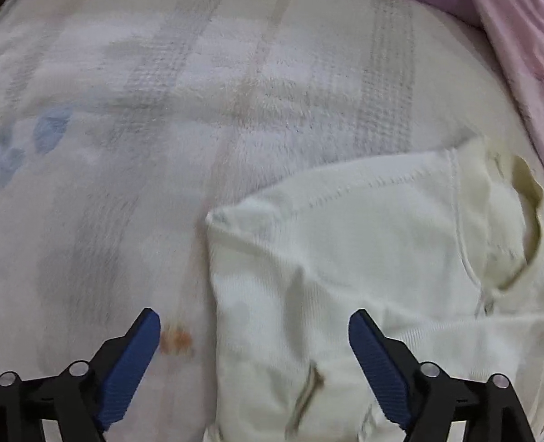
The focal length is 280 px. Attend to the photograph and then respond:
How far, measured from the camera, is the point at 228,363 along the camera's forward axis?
0.190 meters

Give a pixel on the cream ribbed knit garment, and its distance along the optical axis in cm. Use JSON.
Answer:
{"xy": [368, 264], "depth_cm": 20.5}

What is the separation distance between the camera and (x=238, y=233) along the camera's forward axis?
20.1 cm

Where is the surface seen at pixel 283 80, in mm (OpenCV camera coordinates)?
(11, -125, 226)

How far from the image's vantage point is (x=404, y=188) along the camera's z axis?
21.0cm

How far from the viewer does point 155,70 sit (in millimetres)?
223

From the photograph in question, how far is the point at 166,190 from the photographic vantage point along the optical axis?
214 millimetres

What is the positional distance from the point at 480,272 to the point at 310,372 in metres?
0.183

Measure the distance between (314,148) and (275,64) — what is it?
3.52 inches

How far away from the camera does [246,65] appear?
0.226 meters

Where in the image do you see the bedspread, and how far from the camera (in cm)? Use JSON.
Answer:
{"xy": [95, 151], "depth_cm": 21.5}

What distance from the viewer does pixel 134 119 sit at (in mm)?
219

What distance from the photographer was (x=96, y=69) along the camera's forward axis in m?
0.221

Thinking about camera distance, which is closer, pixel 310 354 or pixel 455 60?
pixel 310 354

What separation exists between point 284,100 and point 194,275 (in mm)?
163

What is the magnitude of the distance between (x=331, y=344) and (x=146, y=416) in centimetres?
18.9

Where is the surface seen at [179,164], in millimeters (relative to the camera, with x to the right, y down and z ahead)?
(-75, -47, 217)

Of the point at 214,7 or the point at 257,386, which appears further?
the point at 214,7

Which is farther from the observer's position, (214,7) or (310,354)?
(214,7)
